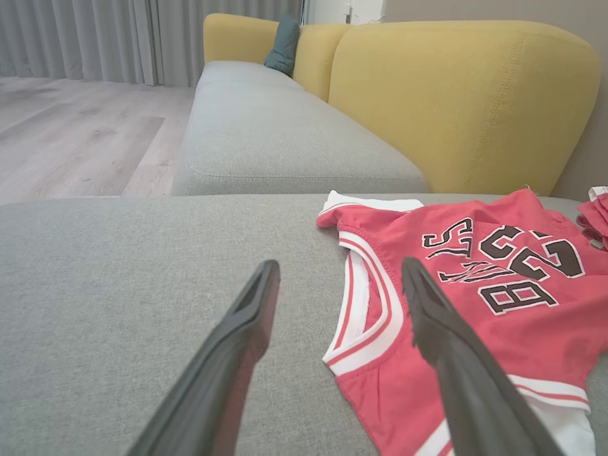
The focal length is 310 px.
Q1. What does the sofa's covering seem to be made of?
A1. Woven fabric

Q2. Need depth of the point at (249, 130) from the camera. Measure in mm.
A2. 743

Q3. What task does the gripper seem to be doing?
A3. Folding or picking up clothes

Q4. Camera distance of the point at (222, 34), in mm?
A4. 2470

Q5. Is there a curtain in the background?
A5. Yes, a grey one

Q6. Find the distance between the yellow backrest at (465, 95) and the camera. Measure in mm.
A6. 652

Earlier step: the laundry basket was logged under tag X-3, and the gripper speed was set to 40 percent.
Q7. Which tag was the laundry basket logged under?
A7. X-3

